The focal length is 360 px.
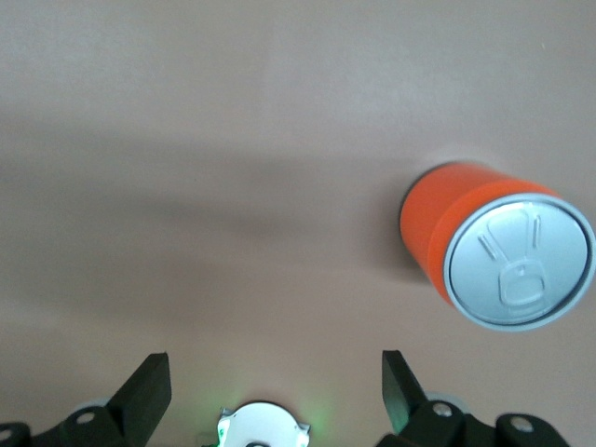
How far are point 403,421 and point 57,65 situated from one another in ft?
2.297

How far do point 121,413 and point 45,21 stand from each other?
2.200 ft

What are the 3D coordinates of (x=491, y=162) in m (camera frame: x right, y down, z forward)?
(0.298, -0.098, 0.559)

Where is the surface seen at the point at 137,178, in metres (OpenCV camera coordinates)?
(-0.281, -0.080, 0.619)

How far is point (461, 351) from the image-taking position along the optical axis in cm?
66.0

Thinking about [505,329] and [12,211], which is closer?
[505,329]

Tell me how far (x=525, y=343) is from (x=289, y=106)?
58.7cm

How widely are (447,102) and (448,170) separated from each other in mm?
107

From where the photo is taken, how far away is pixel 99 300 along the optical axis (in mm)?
699

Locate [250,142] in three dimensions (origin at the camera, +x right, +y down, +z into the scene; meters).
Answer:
(-0.080, -0.134, 0.584)

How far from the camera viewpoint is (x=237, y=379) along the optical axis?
0.728 meters

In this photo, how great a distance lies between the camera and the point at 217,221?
629 millimetres

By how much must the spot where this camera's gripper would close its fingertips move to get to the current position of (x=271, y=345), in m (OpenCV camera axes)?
(-0.045, 0.175, 0.534)

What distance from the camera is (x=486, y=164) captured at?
56.0cm

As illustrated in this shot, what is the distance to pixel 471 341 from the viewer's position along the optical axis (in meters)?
0.652

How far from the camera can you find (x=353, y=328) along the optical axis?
2.193 ft

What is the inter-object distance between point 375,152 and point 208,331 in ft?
1.501

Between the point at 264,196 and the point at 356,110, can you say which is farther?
the point at 264,196

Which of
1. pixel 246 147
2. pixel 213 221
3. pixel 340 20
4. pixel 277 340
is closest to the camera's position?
pixel 340 20

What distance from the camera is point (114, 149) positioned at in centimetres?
60.7

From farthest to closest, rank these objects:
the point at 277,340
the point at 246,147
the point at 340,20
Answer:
the point at 277,340 > the point at 246,147 > the point at 340,20

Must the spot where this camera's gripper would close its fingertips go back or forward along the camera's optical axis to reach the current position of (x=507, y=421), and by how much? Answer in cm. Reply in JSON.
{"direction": "back", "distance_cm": 6.7}

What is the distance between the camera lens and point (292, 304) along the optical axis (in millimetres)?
665

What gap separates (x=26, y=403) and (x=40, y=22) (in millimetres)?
782

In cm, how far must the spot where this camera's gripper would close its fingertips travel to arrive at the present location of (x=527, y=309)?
36.4

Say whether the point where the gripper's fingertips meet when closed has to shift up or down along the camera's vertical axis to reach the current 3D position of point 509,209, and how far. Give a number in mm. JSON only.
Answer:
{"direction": "up", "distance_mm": 75}
